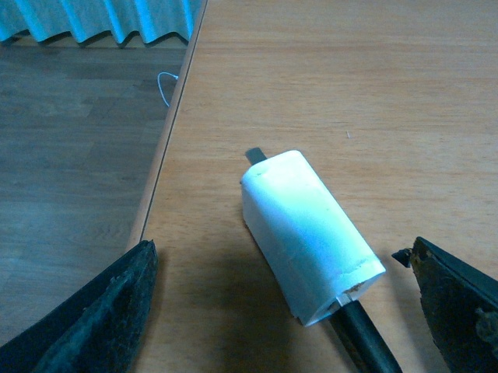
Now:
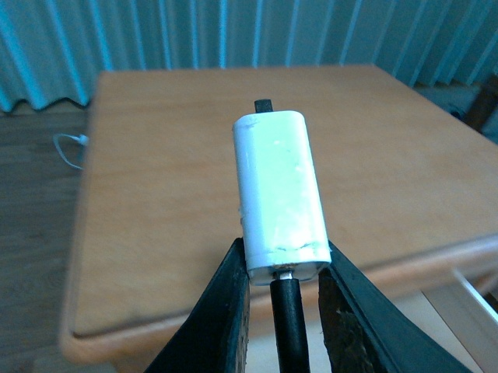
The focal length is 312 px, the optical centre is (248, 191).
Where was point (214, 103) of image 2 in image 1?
[382, 43]
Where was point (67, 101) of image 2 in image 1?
[175, 36]
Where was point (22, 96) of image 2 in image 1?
[135, 28]
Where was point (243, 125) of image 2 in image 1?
moved
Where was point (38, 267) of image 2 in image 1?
[125, 212]
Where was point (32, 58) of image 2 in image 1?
out of view
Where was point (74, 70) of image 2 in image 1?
[186, 0]
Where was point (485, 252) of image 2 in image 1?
out of view
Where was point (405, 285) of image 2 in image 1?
out of view
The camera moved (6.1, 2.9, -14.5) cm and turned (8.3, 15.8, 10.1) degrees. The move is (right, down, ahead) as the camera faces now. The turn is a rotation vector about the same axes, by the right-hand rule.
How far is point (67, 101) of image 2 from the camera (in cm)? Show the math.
Match in image 1: (175, 36)
Lens distortion: small
Corrected for the turn = (175, 36) rotated by (-8.3, -15.8, -10.1) degrees = (58, 98)
Parallax in x = 58 - 67 = -9 px, too small to triangulate
Depth: about 132.6 cm
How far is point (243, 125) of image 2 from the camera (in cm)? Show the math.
Match in image 1: it moved, so can't triangulate
Depth: about 10.0 cm
